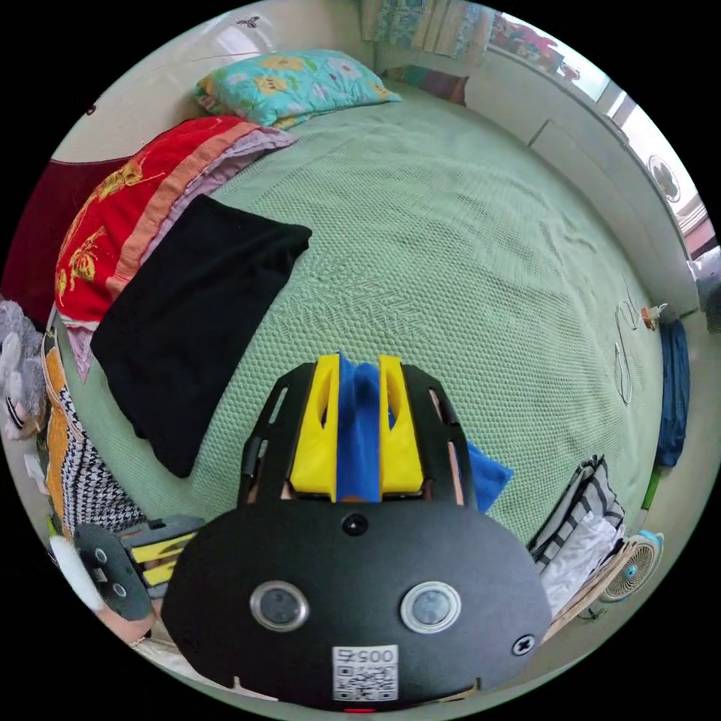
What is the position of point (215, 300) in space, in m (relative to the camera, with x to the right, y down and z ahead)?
(-0.168, -0.073, 0.198)

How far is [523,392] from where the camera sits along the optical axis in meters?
0.222

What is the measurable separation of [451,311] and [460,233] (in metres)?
0.130

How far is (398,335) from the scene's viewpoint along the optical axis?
0.217m

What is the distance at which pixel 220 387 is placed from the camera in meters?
0.187

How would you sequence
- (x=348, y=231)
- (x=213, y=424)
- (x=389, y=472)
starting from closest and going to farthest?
(x=389, y=472)
(x=213, y=424)
(x=348, y=231)

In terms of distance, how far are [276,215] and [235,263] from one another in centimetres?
10.2

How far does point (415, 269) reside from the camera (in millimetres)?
231

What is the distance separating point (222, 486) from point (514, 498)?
36.4 centimetres

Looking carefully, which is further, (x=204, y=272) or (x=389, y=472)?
(x=204, y=272)

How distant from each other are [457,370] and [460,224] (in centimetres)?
21.7

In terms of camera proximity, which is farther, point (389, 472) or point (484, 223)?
point (484, 223)

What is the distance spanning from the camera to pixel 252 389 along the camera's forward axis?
0.644ft

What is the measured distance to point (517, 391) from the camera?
22.1cm

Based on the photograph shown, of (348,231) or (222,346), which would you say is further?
(348,231)

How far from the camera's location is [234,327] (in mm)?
198

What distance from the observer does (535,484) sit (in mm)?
207

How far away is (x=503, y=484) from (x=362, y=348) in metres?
0.230

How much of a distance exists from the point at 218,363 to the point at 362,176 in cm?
34.7

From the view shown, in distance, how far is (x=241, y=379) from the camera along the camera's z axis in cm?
19.6

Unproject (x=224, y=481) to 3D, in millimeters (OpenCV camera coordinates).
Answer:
(-153, 127, 181)

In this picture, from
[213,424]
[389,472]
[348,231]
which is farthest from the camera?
[348,231]

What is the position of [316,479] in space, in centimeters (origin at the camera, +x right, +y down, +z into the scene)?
(-1.5, 3.6, 6.1)
